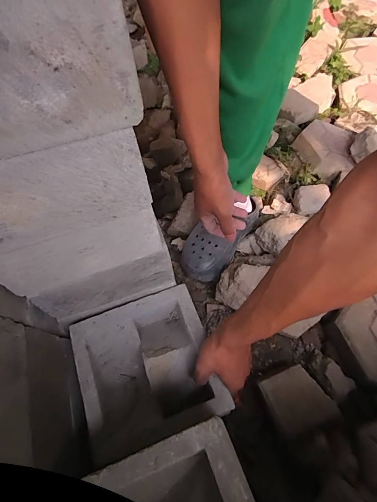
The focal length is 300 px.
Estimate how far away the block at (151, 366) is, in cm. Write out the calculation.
Opposite edges: (92, 458), (233, 400)
True span ~ 23.9 cm
Apparent span = sqrt((233 - 92)**2 + (458 - 400)**2) = 152 px
Depth = focal length * true span / apparent span = 300 * 23.9 / 152 = 47.2 cm
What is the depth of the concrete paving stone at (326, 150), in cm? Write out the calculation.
Opposite edges: (306, 127), (349, 170)
True span ~ 18.3 cm
Apparent span = sqrt((349 - 306)**2 + (170 - 127)**2) = 61 px
Depth = focal length * true span / apparent span = 300 * 18.3 / 61 = 90.0 cm
